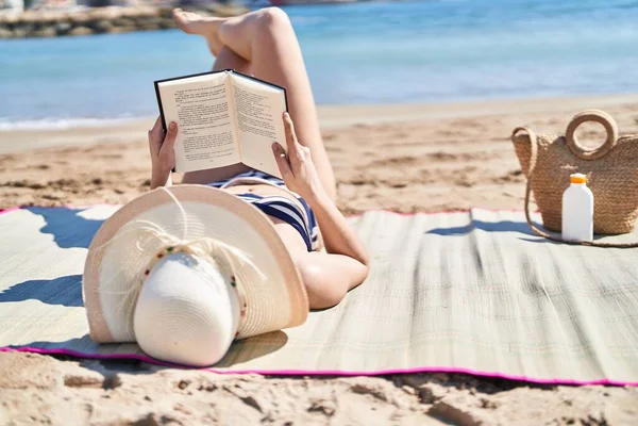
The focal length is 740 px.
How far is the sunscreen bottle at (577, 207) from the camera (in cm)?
304.9
